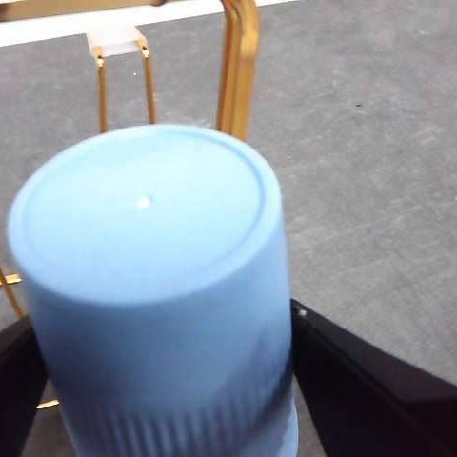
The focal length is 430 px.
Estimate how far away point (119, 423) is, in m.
0.090
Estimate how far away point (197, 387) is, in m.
0.086
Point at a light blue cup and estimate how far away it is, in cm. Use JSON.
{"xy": [146, 233], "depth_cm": 8.3}
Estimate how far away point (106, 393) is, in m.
0.087
